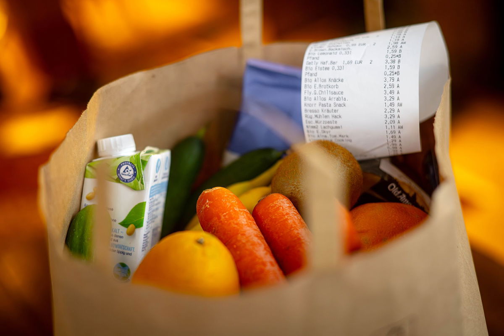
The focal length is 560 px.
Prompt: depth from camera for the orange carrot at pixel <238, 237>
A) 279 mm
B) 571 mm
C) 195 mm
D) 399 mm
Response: D

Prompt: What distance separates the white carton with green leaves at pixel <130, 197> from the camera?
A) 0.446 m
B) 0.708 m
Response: A

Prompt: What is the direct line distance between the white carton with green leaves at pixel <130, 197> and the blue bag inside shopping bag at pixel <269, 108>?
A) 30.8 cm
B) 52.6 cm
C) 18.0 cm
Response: C

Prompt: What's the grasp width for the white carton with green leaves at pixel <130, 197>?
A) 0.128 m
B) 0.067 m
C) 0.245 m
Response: B

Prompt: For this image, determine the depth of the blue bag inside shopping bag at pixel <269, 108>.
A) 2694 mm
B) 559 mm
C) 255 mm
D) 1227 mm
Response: B

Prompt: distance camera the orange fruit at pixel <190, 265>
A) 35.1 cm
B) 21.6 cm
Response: A

